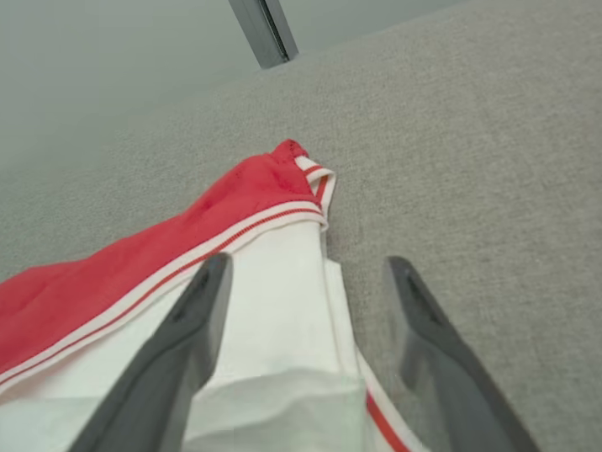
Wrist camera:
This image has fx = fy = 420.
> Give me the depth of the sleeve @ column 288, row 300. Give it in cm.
approximately 15 cm
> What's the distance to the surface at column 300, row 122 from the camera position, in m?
approximately 0.25 m
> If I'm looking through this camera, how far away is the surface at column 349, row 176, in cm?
approximately 20 cm
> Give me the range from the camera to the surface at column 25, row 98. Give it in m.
approximately 0.71 m
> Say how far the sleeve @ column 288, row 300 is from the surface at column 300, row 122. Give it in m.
approximately 0.14 m
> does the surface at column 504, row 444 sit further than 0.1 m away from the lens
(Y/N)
N
